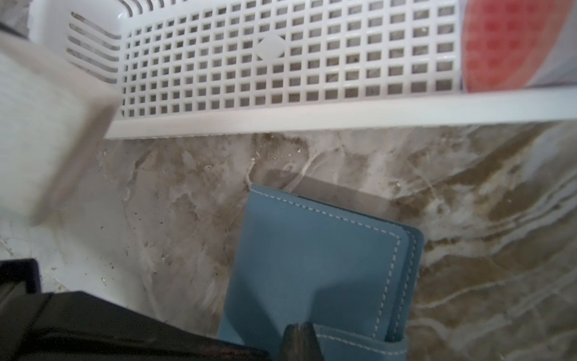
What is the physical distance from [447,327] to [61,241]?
249 millimetres

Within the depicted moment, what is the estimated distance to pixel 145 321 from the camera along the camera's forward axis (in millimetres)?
93

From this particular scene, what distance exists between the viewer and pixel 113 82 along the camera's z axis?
7.49 inches

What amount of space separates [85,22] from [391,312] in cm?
23.5

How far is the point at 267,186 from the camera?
0.136 meters

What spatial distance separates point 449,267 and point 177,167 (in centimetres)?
15.0

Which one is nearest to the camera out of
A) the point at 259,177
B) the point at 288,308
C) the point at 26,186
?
the point at 26,186

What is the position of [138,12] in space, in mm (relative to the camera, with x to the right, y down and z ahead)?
(-101, -106, 184)

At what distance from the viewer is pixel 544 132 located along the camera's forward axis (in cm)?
9.4

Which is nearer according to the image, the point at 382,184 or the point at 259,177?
the point at 382,184

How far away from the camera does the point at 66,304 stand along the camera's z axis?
86mm

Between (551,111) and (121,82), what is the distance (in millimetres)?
221

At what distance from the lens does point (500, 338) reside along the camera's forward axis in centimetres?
9.2

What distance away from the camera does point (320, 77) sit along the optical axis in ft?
0.417

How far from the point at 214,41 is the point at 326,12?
66 mm

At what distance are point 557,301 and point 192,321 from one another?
0.164 meters

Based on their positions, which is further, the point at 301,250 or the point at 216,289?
the point at 216,289

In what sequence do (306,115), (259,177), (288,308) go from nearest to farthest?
(306,115) < (288,308) < (259,177)

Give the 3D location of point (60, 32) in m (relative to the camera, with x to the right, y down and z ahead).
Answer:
(-0.136, -0.083, 0.165)

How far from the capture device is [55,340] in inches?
2.97

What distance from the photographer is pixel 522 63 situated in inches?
2.74

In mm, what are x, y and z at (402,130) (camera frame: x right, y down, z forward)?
(51, -21, 113)
